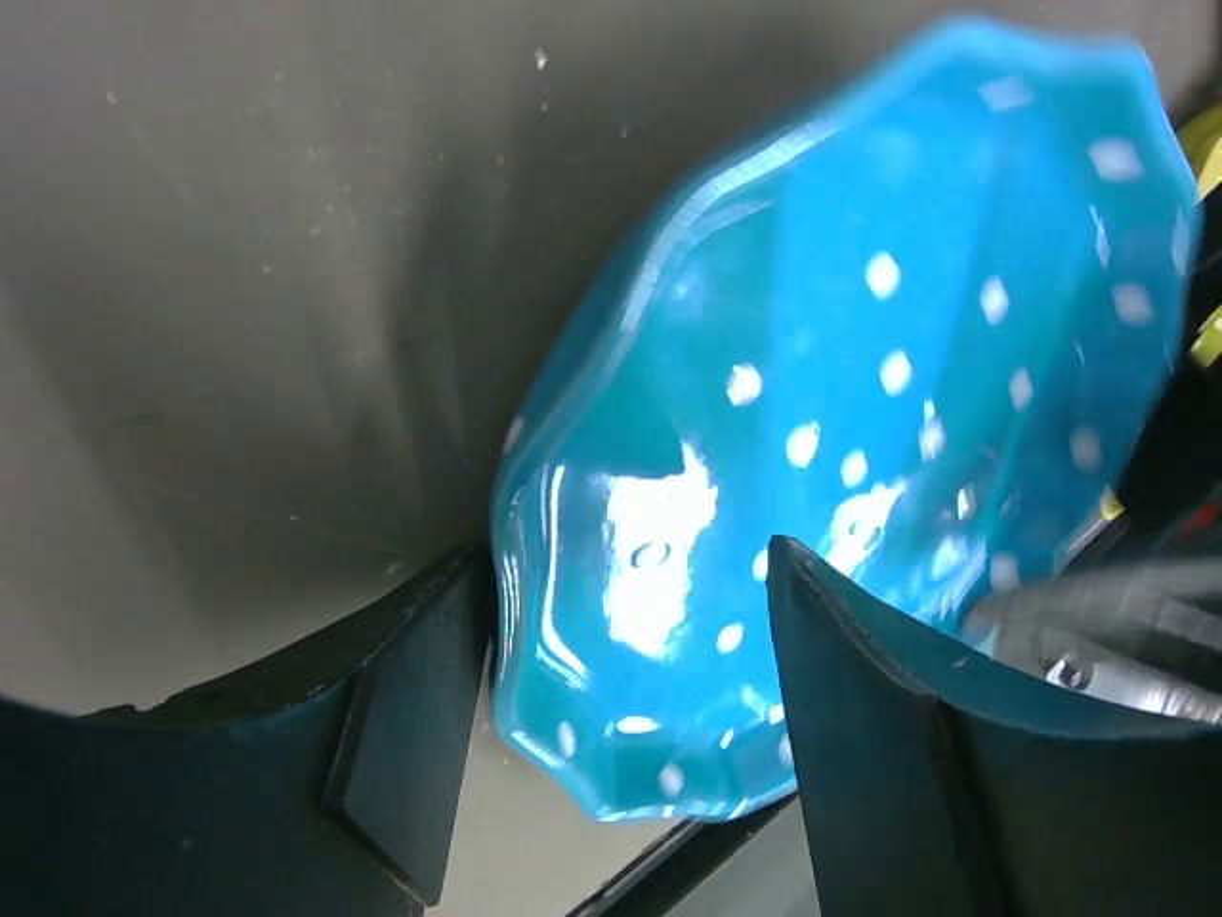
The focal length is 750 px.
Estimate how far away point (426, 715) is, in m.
0.10
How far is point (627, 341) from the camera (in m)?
0.13
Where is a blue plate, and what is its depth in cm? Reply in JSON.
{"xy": [884, 344], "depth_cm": 17.6}
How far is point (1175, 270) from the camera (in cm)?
18.6
